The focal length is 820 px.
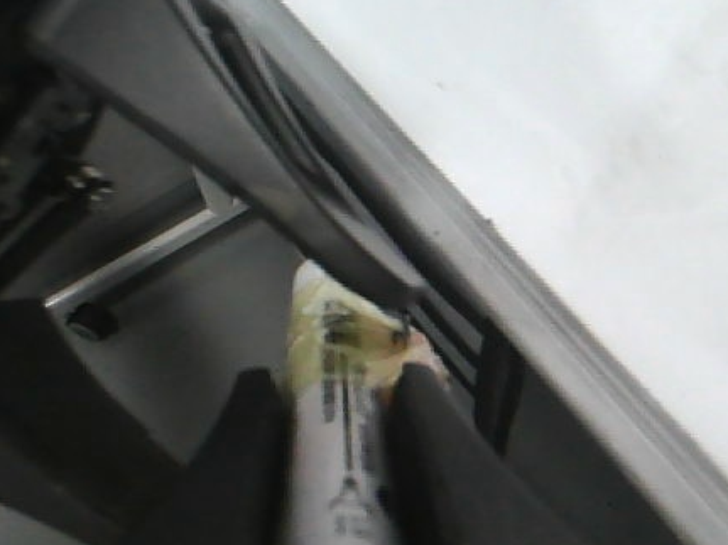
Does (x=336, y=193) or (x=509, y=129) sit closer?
(x=336, y=193)

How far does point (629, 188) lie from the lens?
236 millimetres

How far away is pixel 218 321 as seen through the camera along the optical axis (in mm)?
1273

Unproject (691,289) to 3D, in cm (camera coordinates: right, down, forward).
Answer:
(8.8, 0.4, 22.6)

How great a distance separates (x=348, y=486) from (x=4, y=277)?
0.096 metres

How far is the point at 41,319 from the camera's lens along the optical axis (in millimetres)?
146

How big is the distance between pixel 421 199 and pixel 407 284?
15.8 cm

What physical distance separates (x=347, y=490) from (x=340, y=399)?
0.060 ft

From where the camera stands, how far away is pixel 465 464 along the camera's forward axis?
88 mm

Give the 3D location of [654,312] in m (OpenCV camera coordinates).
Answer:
(0.080, 0.011, 0.233)

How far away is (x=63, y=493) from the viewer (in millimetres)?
128

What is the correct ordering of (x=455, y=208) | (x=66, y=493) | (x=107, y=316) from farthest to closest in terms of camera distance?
(x=107, y=316), (x=455, y=208), (x=66, y=493)

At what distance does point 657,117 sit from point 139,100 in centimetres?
15.6

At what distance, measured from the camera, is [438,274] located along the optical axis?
283 millimetres

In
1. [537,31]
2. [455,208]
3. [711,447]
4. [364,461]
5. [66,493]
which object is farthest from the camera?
[455,208]

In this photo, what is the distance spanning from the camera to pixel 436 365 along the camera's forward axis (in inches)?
5.15

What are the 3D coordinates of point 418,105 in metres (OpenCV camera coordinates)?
(0.019, -0.059, 0.286)

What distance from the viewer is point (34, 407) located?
13.3cm

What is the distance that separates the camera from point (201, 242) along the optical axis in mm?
1321

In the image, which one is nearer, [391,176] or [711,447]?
[711,447]

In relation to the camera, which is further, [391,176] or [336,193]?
[391,176]

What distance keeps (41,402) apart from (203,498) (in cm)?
6.5

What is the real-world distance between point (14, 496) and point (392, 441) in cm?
6.6
